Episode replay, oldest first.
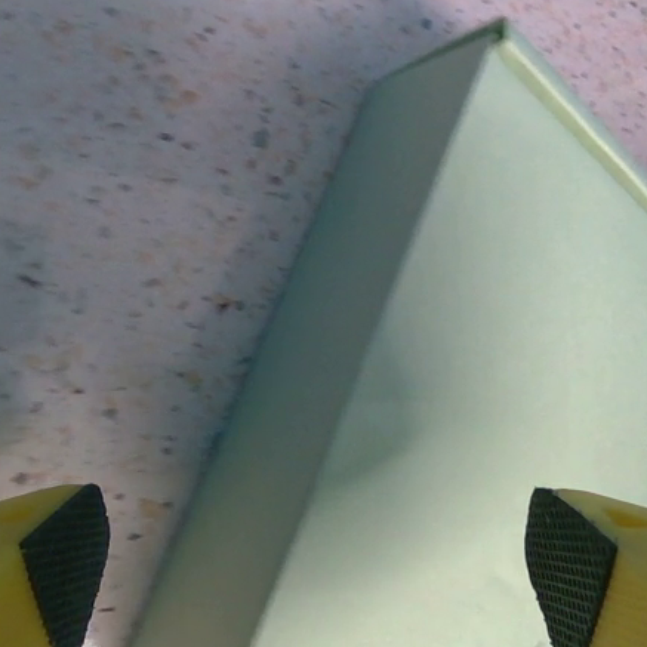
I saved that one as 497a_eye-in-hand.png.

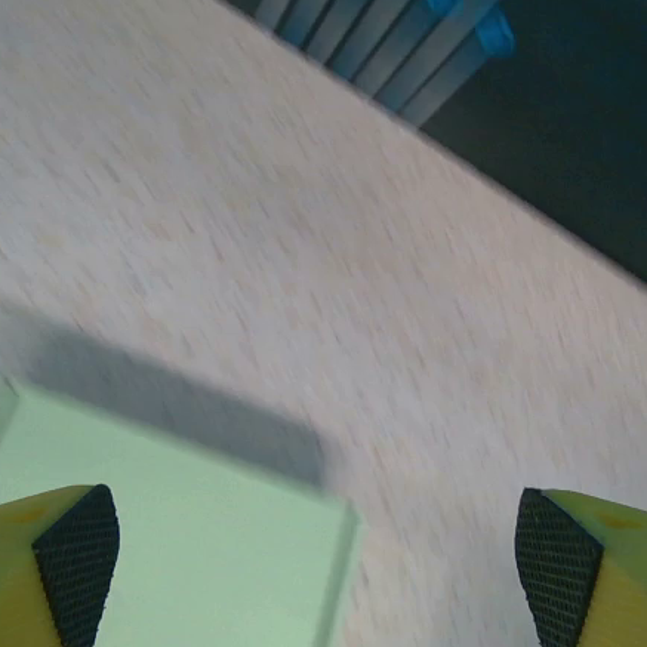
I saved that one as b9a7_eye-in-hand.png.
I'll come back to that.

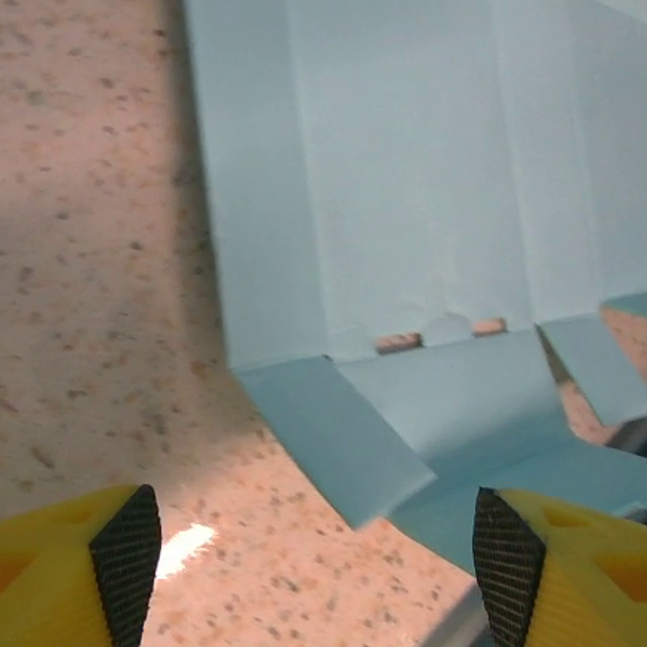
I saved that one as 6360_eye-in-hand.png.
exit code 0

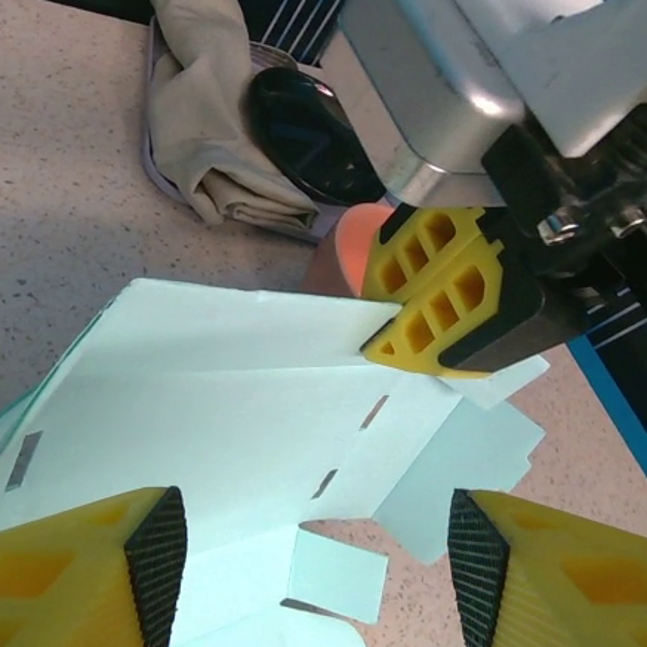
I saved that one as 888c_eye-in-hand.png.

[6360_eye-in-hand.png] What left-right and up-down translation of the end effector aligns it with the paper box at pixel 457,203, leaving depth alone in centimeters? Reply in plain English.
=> Move 4.9 cm right and 1.2 cm up to align with the paper box at pixel 457,203.
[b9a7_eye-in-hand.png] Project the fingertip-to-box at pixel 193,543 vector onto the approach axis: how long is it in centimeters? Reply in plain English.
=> Something like 7.9 cm.
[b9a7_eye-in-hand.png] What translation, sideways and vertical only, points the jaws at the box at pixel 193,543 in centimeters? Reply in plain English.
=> About 4.5 cm left and 10.0 cm down.
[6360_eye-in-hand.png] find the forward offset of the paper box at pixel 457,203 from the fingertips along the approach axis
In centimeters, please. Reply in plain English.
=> 13.2 cm along the approach axis.
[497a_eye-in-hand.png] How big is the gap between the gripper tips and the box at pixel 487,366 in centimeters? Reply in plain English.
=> 4.6 cm in a straight line.
